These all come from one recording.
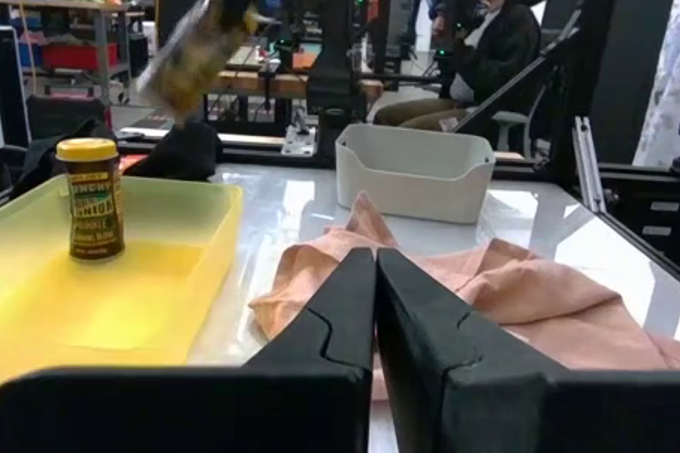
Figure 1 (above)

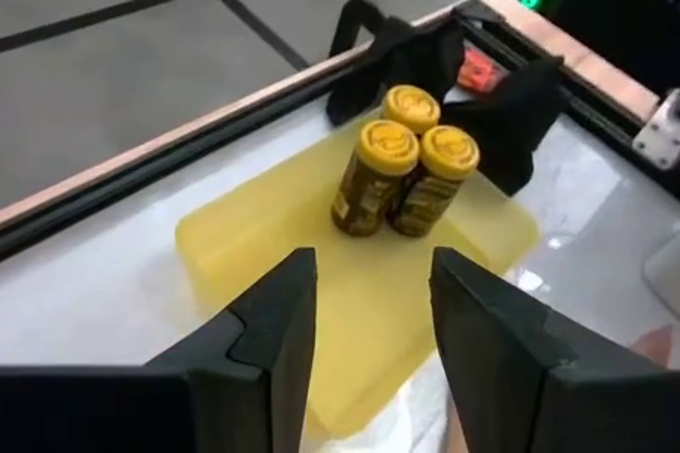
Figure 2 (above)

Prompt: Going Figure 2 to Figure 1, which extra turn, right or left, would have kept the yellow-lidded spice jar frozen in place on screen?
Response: left

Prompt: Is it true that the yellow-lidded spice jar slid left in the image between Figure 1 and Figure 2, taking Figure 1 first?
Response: no

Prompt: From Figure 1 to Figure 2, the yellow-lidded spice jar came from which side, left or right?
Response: left

